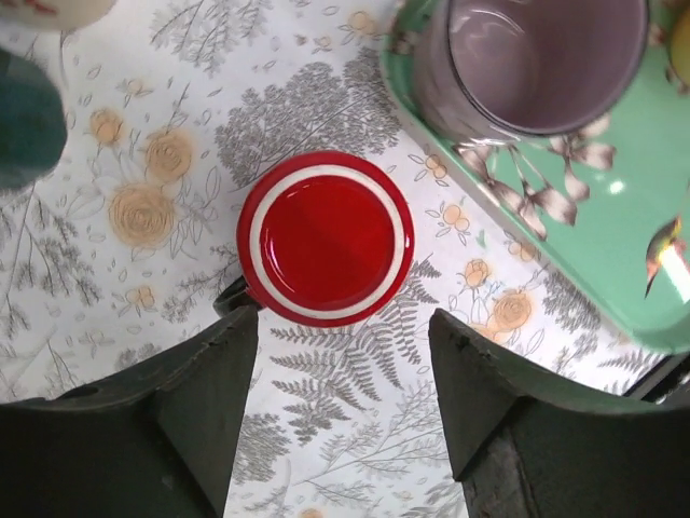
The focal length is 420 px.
[request] If you stood in front of the camera, facing it, which way, right or left, would you turn your head to look straight at the black handle at column 235, row 296? Format: JSON
[reply] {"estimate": "right"}
[request] Suppose the black handle at column 235, row 296 gets packed so it sits right over the white mug at column 72, row 18. In the photo, does the black handle at column 235, row 296 move left or right? Format: JSON
[reply] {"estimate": "left"}
[request] Is a small leftward camera yaw a good way to centre the white mug at column 72, row 18? Format: JSON
[reply] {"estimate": "yes"}
